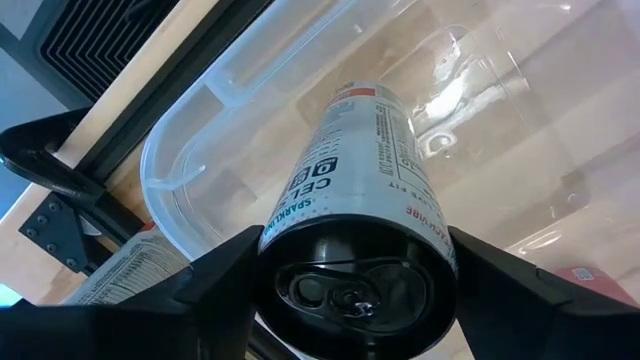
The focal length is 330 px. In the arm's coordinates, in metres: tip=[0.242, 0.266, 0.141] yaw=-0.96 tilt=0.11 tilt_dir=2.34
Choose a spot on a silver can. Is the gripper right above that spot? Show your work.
Silver can: at (365, 180)
Where the gripper would land: (352, 239)
Offset right in the picture: about 0.003 m
Offset up in the picture: about 0.026 m
Picture right, in the arm's axes = (cos(yaw), sin(yaw)) = (cos(-0.96), sin(-0.96)) = (0.574, -0.819)
Picture up, in the arm's axes = (-sin(yaw), cos(yaw)) = (0.819, 0.574)
Move = offset right * picture right + offset up * picture up = 0.003 * (0.574, -0.819) + 0.026 * (0.819, 0.574) = (0.023, 0.012) m
Goal = tip + move = (0.242, 0.266) + (0.023, 0.012) = (0.265, 0.278) m
Length of the move = sqrt(0.023^2 + 0.012^2) = 0.026 m
Lined up (within 0.02 m)? 0.026 >= 0.02, so no
